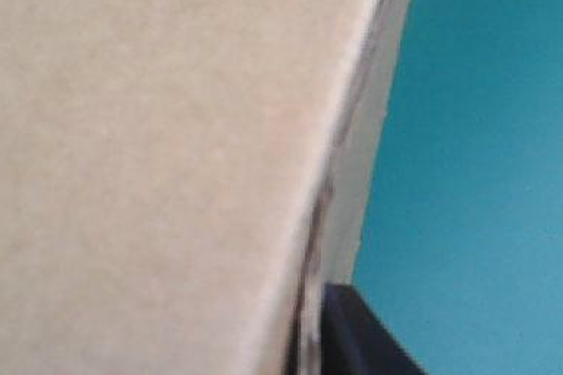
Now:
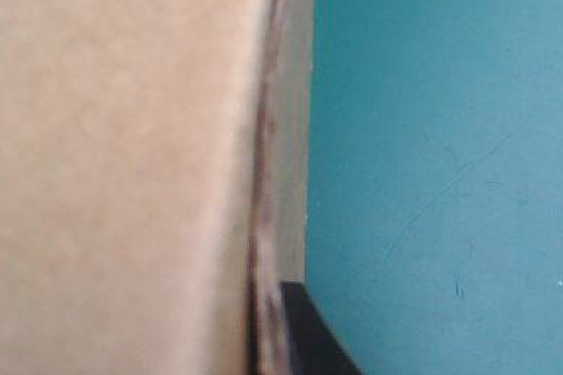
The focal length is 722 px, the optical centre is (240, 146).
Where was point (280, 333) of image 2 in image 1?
on the gripper
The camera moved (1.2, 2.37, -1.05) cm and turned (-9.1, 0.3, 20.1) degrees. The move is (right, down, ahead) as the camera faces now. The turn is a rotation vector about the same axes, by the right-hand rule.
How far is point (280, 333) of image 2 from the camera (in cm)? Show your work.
Match in image 1: it moves with the camera, so can't triangulate
Depth by eye ≈ 9.8 cm
